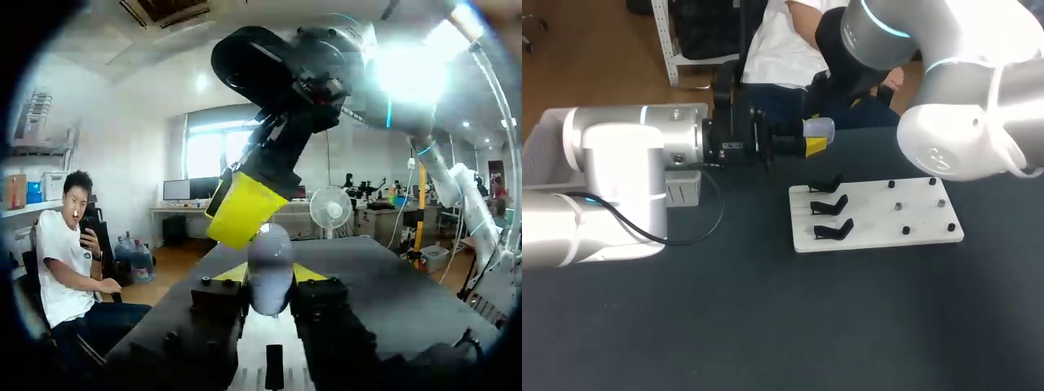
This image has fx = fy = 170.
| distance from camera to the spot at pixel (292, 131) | 106 mm |
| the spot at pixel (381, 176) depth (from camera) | 2651 mm |
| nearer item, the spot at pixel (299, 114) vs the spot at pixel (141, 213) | the spot at pixel (299, 114) |
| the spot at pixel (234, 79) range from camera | 113 mm |
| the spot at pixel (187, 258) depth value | 2144 mm |
